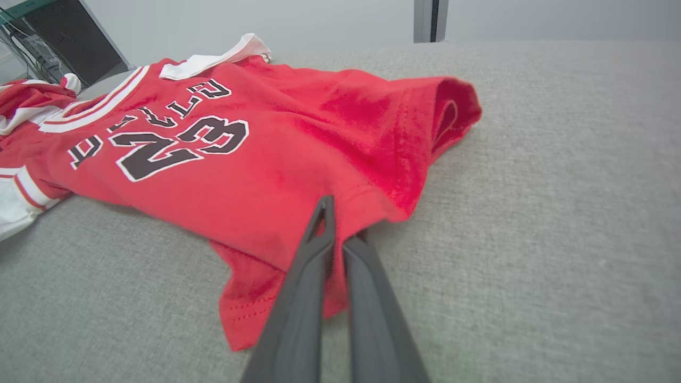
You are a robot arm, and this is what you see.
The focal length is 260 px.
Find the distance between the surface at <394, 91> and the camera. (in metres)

Looks like 0.142m.

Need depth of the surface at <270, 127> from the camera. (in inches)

About 7.1in.

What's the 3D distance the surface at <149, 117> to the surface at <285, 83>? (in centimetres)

My estimate is 13.2cm.

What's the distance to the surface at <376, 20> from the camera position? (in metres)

I'd say 0.538m.

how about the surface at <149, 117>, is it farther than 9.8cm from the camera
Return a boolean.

True

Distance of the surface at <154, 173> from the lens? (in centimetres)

The surface at <154, 173> sits about 15.8cm away.

